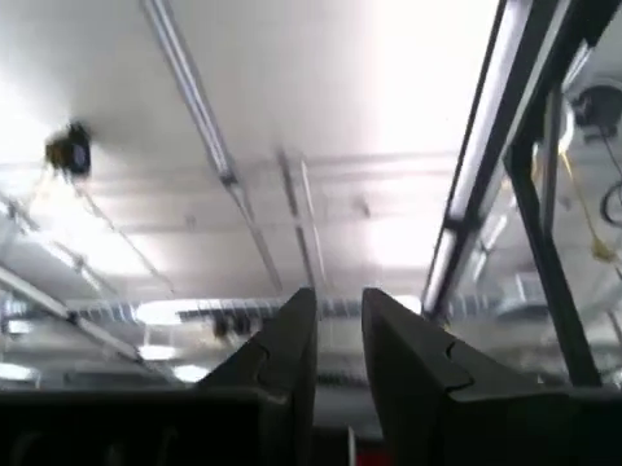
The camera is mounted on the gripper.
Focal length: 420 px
distance from camera to the spot at pixel column 364, row 39 (centimetres):
55.4
line length the spot at pixel column 288, row 355 to the spot at pixel column 259, row 163 (centimetres):
68.9
the spot at pixel column 476, row 431 camera range (centimetres):
5.1
